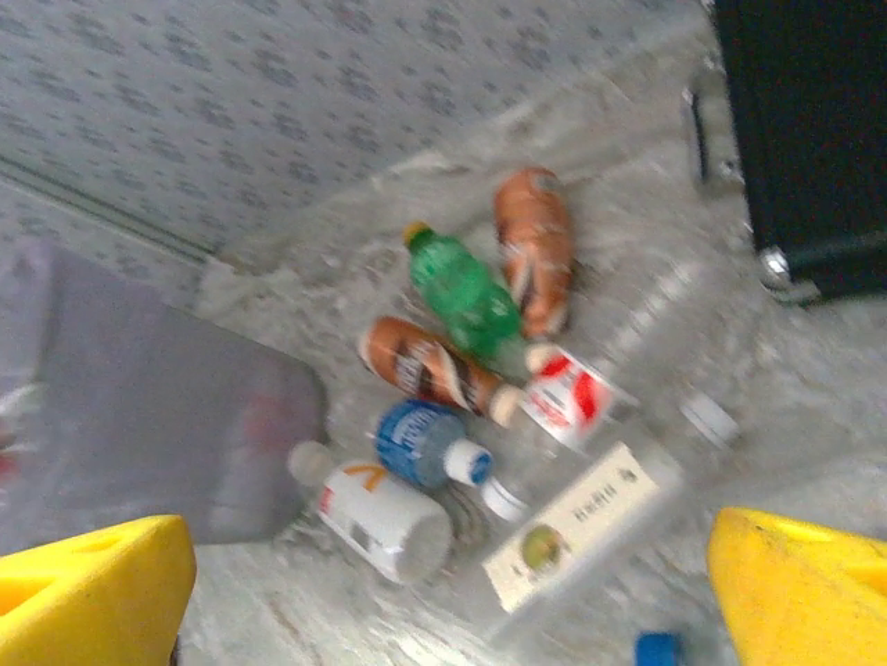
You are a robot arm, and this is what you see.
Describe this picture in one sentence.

Several plastic bottles lie in a loose group on a marbled grey surface, with a black case at the upper right, a greyish container at the left and yellow gripper fingers at the bottom.

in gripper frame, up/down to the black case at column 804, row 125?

49 mm up

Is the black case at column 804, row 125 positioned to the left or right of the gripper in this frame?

right

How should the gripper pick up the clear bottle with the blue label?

Gently around its body, without crushing it.

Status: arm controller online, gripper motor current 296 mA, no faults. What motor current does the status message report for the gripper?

The gripper motor current is reported as 296 mA.

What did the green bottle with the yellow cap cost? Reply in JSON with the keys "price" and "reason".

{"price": null, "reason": "The photo can't show what the bottle cost."}

